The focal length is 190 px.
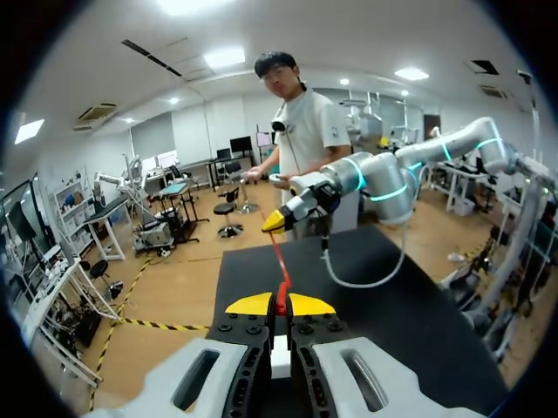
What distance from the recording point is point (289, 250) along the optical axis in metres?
0.705

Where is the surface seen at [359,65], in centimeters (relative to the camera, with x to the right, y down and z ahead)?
(156.1, -307.0, 260.3)

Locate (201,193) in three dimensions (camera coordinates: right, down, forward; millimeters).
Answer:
(-2038, -541, 4286)

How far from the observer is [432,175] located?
3.222 metres

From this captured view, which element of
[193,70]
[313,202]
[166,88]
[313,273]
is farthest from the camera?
[166,88]

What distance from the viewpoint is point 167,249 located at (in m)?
2.087

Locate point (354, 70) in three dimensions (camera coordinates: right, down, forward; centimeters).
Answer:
(155.7, -317.3, 290.1)

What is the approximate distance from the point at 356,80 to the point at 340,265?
187.19 inches

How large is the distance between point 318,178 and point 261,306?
36.6cm

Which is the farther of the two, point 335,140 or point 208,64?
point 208,64

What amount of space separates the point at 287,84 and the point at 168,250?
2344 millimetres

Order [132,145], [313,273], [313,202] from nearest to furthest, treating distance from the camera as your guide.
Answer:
[313,202], [313,273], [132,145]

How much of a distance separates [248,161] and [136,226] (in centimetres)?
301.8

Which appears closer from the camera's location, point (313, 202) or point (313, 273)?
point (313, 202)

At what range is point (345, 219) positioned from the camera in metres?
1.928

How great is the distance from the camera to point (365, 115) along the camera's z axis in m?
1.898

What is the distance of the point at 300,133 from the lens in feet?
2.370

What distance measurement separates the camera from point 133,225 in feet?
9.491

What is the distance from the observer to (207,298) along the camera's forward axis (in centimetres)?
141.1

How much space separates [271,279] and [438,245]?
2.186m

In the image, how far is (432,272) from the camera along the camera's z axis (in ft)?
4.295

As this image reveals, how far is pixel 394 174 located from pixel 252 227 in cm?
226.2

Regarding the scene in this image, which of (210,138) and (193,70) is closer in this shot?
(193,70)
